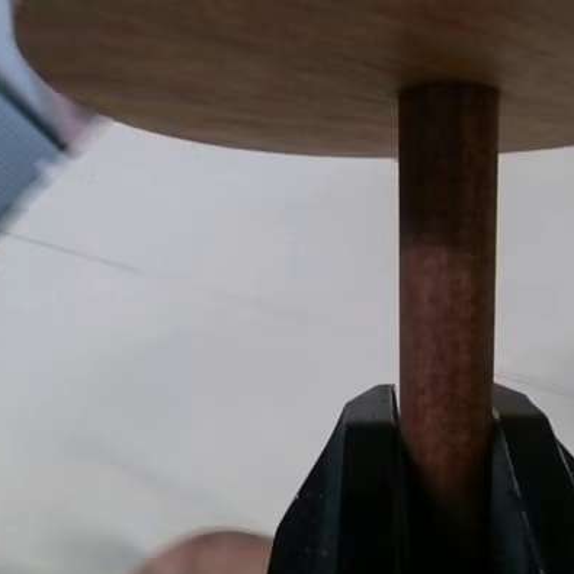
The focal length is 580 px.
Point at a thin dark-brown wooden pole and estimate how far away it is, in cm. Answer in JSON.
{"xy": [446, 119], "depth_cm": 7.2}
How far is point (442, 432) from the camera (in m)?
0.071
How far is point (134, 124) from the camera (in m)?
0.089
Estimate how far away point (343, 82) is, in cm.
7.1
